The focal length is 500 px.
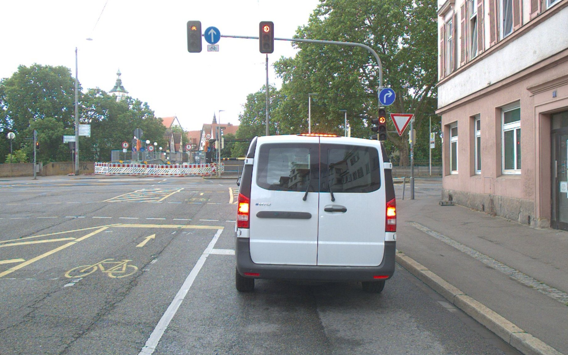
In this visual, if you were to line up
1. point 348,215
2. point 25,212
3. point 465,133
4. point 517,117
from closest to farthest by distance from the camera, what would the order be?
point 348,215, point 517,117, point 25,212, point 465,133

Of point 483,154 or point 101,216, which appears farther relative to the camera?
point 483,154

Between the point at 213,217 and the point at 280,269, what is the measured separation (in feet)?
28.7

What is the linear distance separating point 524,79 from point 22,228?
12272mm

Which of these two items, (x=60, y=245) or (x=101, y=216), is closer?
(x=60, y=245)

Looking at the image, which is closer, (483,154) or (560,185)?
(560,185)

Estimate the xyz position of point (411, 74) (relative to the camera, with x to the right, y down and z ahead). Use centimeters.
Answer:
(1122, -862, 4353)

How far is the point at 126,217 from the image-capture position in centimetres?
1349

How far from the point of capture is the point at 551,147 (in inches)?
445

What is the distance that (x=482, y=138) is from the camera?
15060 millimetres

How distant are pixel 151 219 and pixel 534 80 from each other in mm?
10028

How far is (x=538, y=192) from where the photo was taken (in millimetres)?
11458

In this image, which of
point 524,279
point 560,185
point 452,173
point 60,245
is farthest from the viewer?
point 452,173

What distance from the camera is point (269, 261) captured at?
5.45 meters

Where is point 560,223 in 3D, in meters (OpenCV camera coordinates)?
(6.14, 0.98, 11.04)

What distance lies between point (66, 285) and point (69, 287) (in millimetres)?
192

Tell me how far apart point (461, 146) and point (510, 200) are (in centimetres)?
433

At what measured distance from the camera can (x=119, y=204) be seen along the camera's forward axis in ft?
55.3

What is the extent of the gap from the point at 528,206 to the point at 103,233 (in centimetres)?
986

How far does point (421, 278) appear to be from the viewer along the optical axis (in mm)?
7038

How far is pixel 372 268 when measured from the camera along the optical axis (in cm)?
540

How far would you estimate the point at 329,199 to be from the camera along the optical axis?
5410 millimetres

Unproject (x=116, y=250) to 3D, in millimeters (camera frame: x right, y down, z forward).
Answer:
(-2955, 1226, 8868)
